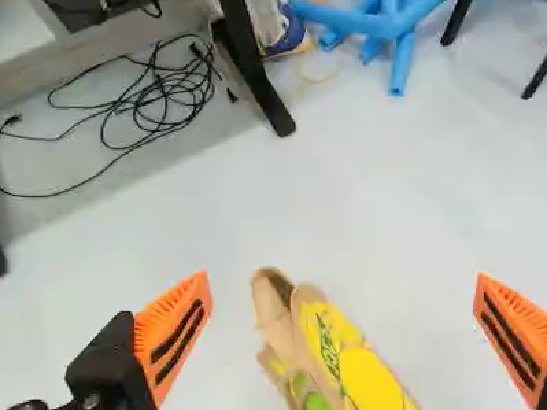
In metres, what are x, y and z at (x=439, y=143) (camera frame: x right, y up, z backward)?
(0.516, 0.196, -0.956)

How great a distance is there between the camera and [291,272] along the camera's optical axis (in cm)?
88.2

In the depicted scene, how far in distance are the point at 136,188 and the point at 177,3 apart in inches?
26.41

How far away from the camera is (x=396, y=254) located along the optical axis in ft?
2.760

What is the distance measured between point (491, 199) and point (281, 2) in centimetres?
90.6

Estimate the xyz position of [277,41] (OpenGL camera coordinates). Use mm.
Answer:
(19, 543, -1128)

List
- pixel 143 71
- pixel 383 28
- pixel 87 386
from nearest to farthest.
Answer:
pixel 87 386, pixel 383 28, pixel 143 71

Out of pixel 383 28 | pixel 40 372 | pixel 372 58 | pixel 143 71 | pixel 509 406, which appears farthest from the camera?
pixel 143 71

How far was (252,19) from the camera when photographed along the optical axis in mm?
1037

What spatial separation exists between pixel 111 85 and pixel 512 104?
4.481ft

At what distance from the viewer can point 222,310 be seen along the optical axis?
0.875 m

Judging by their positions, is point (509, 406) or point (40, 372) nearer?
point (509, 406)

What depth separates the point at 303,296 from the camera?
1.984 ft

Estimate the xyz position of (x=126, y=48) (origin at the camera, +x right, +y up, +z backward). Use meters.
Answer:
(-0.504, 0.554, -1.308)

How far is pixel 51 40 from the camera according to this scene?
1.204m

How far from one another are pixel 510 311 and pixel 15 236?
1.253 metres

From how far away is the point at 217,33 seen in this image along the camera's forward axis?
1.274 metres

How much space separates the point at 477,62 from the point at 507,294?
124.3 centimetres

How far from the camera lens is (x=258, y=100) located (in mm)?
1093

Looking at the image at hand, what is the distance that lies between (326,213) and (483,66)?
0.789 meters

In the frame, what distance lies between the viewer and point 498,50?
1.070 metres

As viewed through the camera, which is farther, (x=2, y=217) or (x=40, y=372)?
(x=2, y=217)
